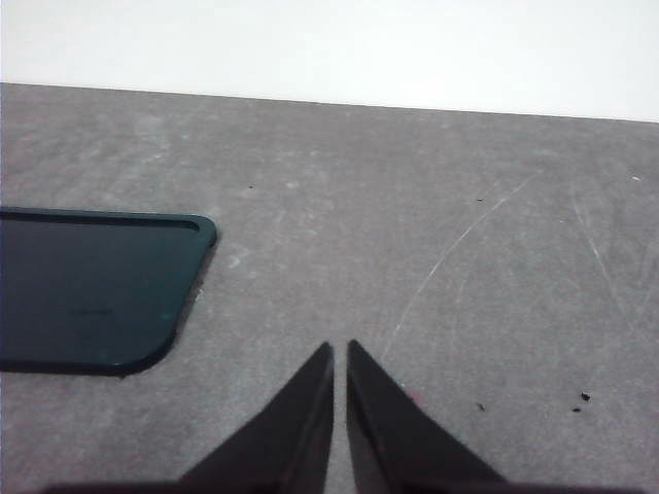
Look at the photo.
Relative to the camera, the flat black plate seen at <93, 293> sits at a depth of 30.4 centimeters.
Aligning the TCP with the flat black plate seen at <93, 293> requires a shift to the left.
